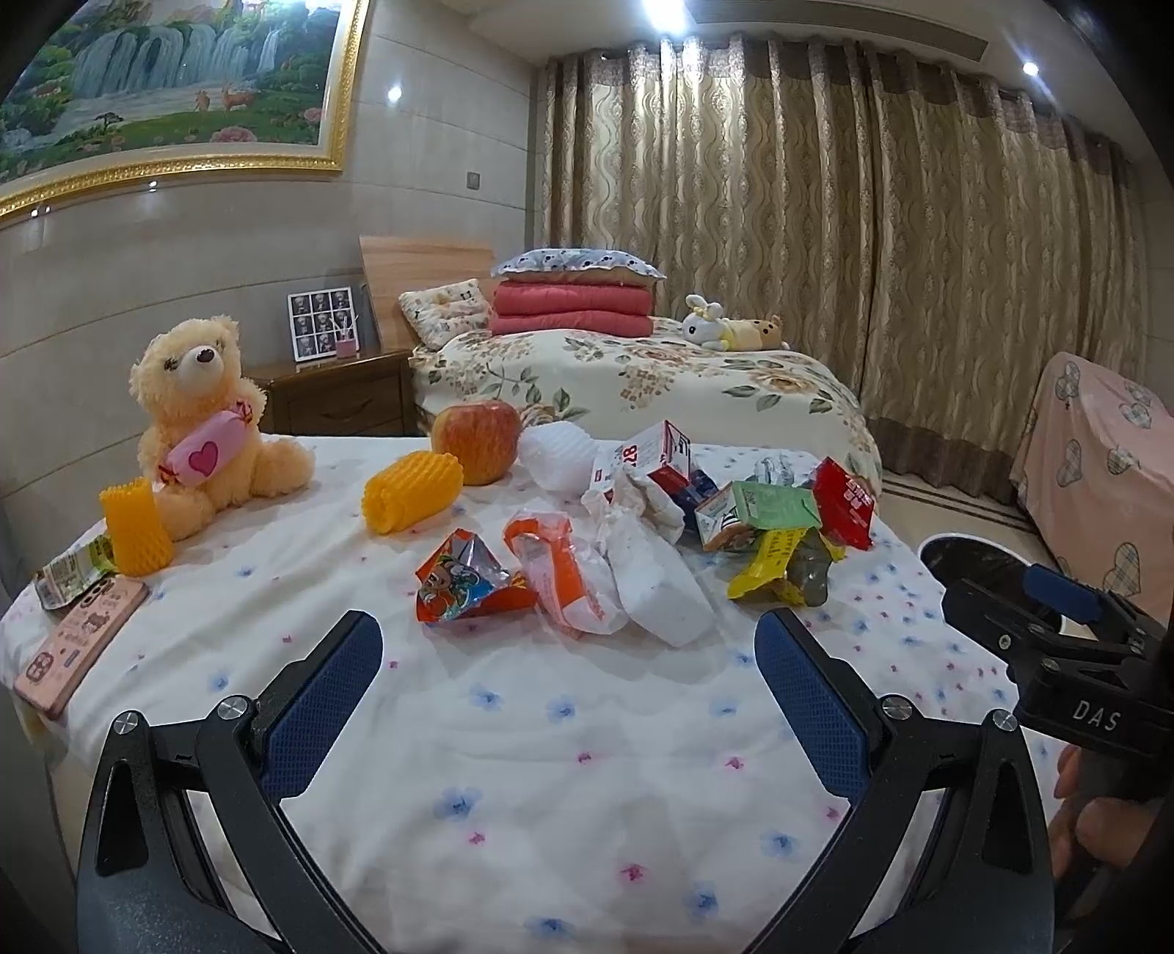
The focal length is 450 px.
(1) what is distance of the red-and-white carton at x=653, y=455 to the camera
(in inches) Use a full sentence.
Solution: Looking through the camera, the red-and-white carton at x=653, y=455 is about 13.3 in away.
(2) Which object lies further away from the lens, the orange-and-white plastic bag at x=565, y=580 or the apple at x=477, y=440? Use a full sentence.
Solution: In terms of distance to the camera, between the orange-and-white plastic bag at x=565, y=580 and the apple at x=477, y=440 the larger belongs to the apple.
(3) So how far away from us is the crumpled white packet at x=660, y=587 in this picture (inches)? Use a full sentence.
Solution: The camera is separated from the crumpled white packet at x=660, y=587 by 8.5 in.
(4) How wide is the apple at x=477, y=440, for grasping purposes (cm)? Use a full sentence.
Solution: Edge to edge, the apple at x=477, y=440 spans 8.3 cm.
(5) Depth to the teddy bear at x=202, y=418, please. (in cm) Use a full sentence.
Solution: The teddy bear at x=202, y=418 sits 32.3 cm from the camera.
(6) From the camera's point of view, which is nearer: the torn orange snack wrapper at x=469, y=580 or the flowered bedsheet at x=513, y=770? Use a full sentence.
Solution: Weighing the torn orange snack wrapper at x=469, y=580 against the flowered bedsheet at x=513, y=770 for camera distance, the nearer is the flowered bedsheet.
